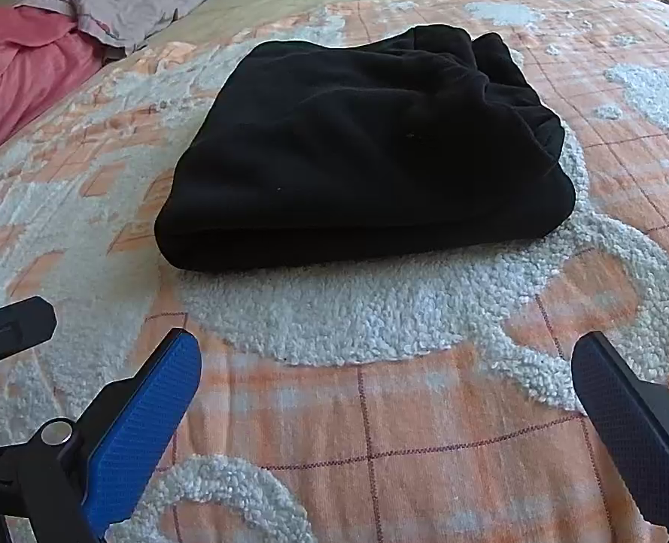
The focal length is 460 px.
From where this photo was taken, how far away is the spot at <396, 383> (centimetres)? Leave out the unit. 17.6
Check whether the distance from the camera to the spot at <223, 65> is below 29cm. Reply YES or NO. NO
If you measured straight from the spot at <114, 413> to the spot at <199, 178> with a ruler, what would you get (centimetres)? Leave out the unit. 15.5
